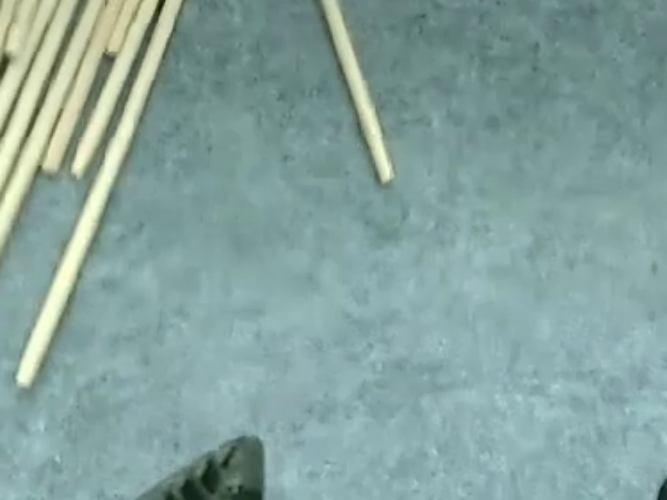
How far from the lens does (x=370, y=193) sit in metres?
0.295

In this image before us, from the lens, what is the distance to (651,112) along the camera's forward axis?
0.316 m

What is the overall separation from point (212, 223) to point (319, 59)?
7.6 centimetres

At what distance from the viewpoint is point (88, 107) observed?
296mm

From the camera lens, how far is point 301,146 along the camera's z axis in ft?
0.979

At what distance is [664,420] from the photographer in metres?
0.280

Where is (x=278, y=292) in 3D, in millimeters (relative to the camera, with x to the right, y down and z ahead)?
(-19, 15, 281)

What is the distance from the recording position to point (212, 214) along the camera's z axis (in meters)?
0.287

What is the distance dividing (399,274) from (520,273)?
0.044m

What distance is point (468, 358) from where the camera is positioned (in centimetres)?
28.0

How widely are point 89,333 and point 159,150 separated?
0.071 metres

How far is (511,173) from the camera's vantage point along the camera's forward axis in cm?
30.3

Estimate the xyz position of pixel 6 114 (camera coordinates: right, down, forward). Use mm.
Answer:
(-117, -48, 288)

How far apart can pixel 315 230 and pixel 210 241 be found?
0.123ft

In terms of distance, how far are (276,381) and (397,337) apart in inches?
1.77

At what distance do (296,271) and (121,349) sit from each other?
6.6 cm

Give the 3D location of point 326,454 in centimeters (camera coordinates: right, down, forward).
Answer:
(-0.2, 6.9, 26.6)

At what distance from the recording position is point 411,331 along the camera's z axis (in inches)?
11.07
